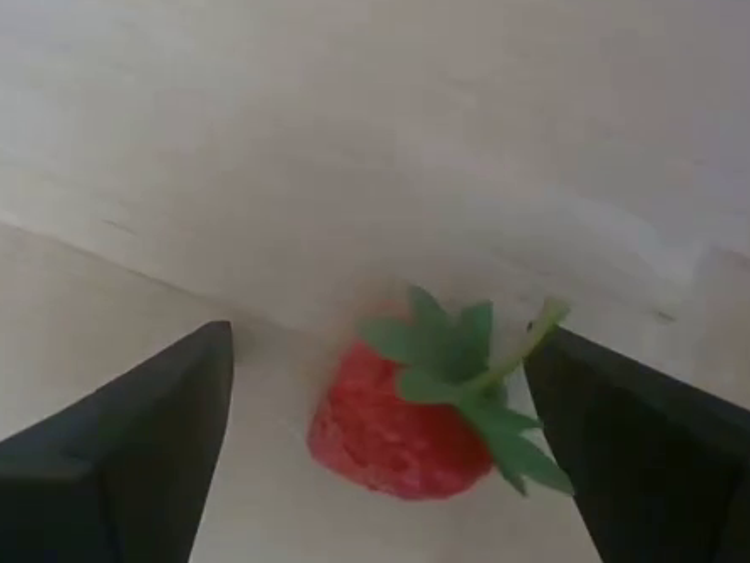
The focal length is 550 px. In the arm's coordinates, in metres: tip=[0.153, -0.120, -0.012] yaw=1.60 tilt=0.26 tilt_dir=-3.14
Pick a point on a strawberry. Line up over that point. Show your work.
Strawberry: pixel (396, 430)
Spot straight below the gripper: (398, 353)
Gap right in the picture ≈ -0.001 m
Gap up in the picture ≈ -0.013 m
Picture right, in the arm's axes = (cos(yaw), sin(yaw)) = (cos(1.60), sin(1.60)) = (-0.029, 1.000)
Picture up, in the arm's axes = (-sin(yaw), cos(yaw)) = (-1.000, -0.029)
Move = gap right × picture right + gap up × picture up = -0.001 × (-0.029, 1.000) + (-0.013) × (-1.000, -0.029) = (0.013, -0.001) m
New position = tip + move = (0.153, -0.120) + (0.013, -0.001) = (0.166, -0.121) m
Length of the move = √(0.013² + (-0.001)²) = 0.013 m
Lined up already (within 0.02 m)? 0.013 < 0.02, so yes
